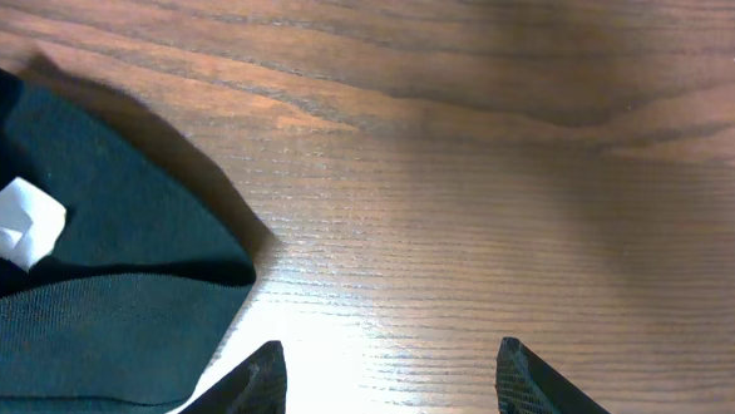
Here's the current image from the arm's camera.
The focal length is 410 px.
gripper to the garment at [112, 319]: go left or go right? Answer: It's left for the garment at [112, 319].
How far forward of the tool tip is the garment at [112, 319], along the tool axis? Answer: 2.6 inches along the approach axis.
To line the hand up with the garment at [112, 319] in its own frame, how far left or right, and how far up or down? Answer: Shift 4.6 inches left and 1.4 inches down.
